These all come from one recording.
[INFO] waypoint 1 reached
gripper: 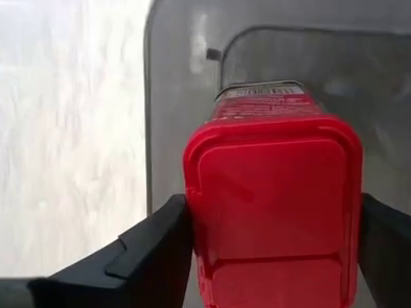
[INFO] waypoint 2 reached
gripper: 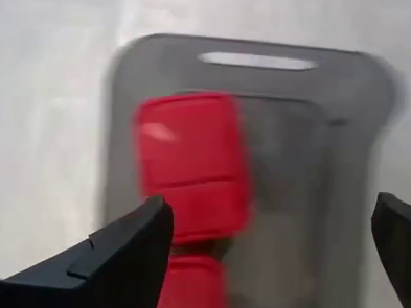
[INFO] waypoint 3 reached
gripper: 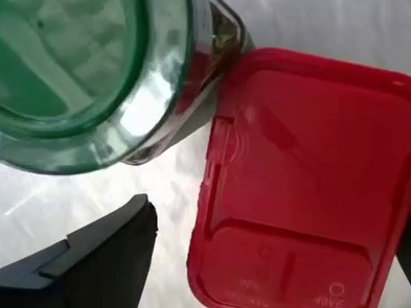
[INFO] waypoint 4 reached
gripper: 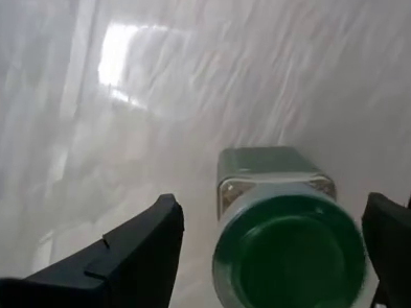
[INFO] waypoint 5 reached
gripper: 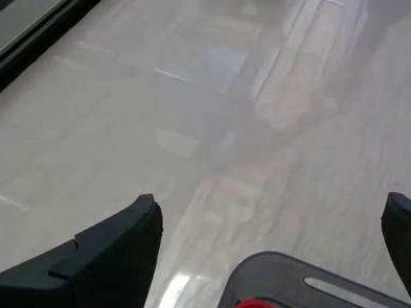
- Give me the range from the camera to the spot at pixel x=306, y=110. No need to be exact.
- roughly 342 mm
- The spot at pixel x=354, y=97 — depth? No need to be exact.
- roughly 347 mm
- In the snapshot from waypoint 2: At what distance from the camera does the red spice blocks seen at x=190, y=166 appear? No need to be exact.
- roughly 158 mm
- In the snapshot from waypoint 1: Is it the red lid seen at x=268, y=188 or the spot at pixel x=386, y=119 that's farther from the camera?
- the spot at pixel x=386, y=119
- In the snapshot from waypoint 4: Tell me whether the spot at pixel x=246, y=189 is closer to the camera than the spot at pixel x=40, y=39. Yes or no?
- yes
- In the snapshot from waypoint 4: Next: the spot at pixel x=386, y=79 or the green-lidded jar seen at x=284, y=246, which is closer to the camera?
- the green-lidded jar seen at x=284, y=246
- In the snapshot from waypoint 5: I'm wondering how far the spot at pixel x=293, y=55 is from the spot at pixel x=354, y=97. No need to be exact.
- roughly 87 mm
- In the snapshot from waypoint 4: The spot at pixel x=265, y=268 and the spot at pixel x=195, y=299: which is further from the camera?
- the spot at pixel x=195, y=299
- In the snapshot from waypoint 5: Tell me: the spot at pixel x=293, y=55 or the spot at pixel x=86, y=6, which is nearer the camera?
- the spot at pixel x=293, y=55
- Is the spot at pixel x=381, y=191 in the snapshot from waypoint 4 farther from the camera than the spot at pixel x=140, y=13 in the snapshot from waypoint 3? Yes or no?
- yes
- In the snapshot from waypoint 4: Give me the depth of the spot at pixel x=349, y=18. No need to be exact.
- roughly 178 mm
